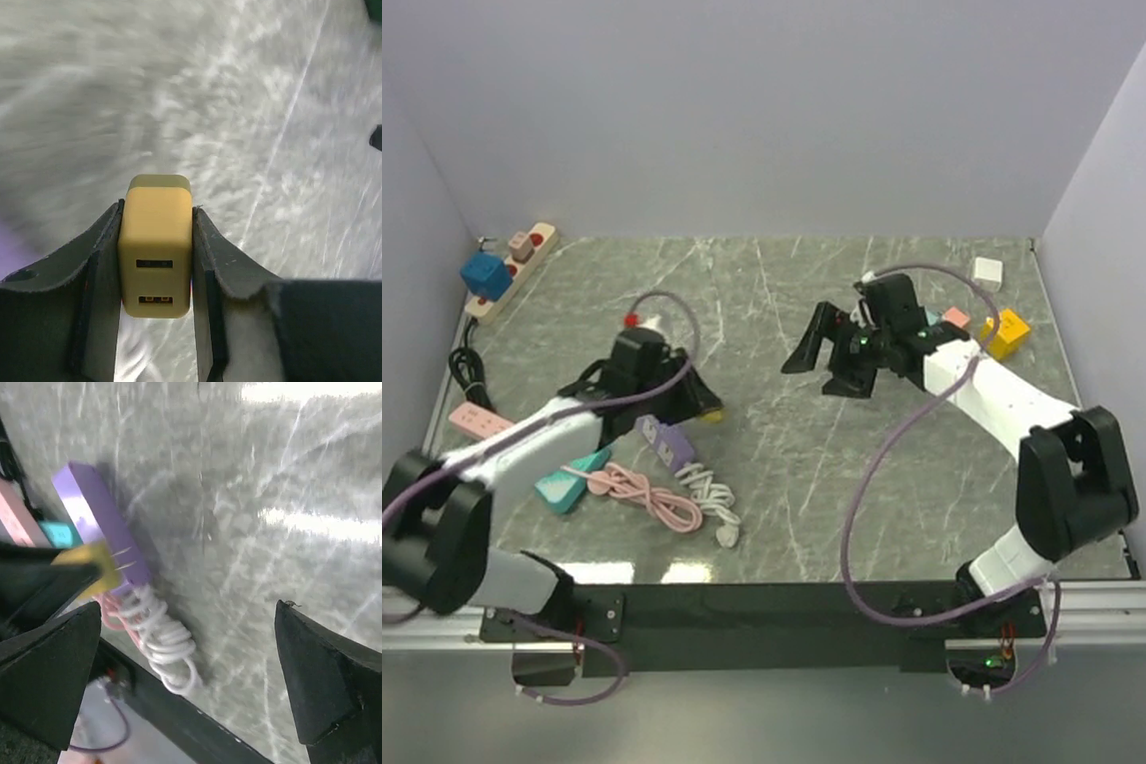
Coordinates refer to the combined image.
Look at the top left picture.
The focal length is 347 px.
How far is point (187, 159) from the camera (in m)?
0.271
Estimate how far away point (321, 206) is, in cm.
41.8
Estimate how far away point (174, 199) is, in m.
0.129
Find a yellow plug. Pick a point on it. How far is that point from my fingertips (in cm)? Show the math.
Where the fingertips would meet: pixel (160, 213), depth ≈ 14.9 cm
Yellow plug: pixel (155, 232), depth ≈ 11.4 cm
Forward = object depth − fingertip depth = 11.4 − 14.9 = -3.5 cm
Right of the fingertips ≈ 0.0 cm
Down from the fingertips ≈ 0.2 cm
Total distance = √(forward² + right² + down²) = √((-3.5)² + 0.0² + 0.2²) = 3.5 cm
